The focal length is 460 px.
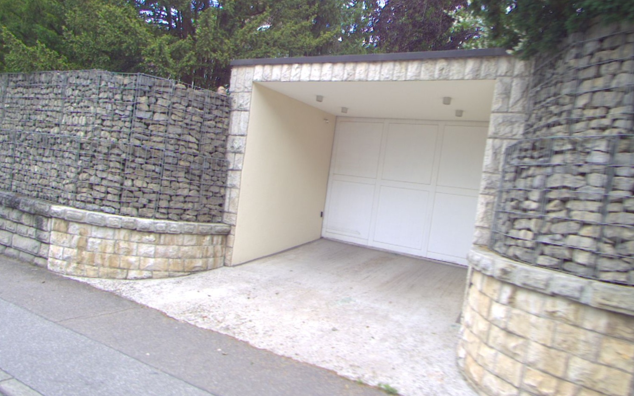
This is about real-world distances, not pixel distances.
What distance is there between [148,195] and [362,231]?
410 cm

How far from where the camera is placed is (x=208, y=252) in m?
7.21

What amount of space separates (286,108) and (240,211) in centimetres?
198

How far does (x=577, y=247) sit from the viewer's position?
328cm

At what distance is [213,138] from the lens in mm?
7474

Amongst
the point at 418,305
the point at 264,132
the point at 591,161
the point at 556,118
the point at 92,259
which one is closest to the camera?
the point at 591,161

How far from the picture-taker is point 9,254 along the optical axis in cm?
754

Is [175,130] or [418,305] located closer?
[418,305]

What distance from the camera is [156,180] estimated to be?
22.6 feet

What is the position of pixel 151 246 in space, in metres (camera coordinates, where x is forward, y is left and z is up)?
(6.71, 2.38, -0.68)

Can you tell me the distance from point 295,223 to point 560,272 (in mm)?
5889

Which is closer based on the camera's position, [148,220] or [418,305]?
[418,305]

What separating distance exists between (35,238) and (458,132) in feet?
23.2

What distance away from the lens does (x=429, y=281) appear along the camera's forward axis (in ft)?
23.1

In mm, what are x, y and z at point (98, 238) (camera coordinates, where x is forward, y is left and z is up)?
(6608, 3086, -559)

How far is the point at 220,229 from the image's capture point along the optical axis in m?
7.32

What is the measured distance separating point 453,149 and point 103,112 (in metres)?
5.73

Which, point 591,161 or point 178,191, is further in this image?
point 178,191

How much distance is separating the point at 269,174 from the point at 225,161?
0.84 metres

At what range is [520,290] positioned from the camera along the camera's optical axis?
3.49 meters

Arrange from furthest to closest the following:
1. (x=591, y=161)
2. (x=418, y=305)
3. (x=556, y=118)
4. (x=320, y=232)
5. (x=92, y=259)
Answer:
(x=320, y=232) > (x=92, y=259) > (x=418, y=305) > (x=556, y=118) > (x=591, y=161)

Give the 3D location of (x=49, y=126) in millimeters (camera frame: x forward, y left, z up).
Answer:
(7730, 4340, 1115)

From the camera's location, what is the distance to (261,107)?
773cm
